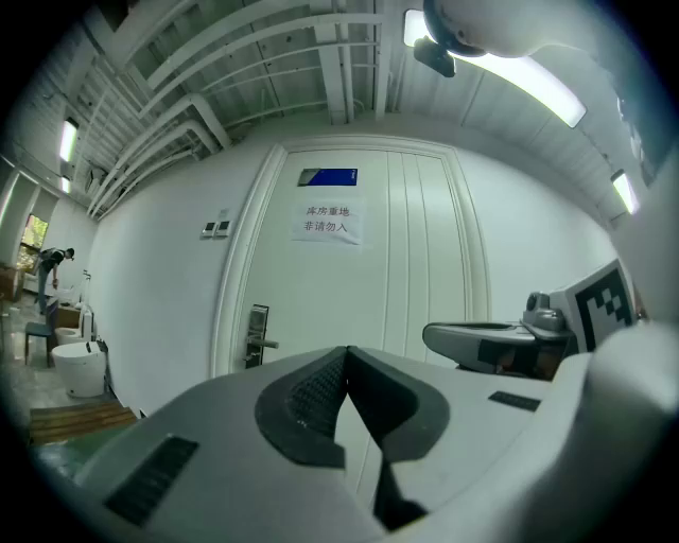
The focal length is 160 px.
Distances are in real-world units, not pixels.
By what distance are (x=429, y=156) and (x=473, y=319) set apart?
2.864ft

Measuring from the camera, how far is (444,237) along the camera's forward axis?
0.589 metres

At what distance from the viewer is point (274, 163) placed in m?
0.792

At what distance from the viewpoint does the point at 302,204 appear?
0.696 meters

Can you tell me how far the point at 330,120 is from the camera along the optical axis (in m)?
0.907

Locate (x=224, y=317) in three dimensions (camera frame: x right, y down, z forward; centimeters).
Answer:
(-47.5, 20.0, 55.4)

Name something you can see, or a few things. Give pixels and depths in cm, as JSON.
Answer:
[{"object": "lock", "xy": [257, 336], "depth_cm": 53.0}]

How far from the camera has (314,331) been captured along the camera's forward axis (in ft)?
1.742

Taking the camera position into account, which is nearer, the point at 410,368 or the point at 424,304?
the point at 410,368

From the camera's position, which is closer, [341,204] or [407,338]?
[407,338]

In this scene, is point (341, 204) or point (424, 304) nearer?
point (424, 304)

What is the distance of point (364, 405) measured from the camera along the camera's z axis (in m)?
0.082

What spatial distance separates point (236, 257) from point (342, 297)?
0.491 m

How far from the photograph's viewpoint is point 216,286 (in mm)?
614

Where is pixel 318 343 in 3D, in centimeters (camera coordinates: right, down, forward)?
(-7.7, 25.6, 51.8)

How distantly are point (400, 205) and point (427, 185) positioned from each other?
20.7cm

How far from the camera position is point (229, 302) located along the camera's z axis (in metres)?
0.574

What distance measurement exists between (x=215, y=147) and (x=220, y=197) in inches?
27.41
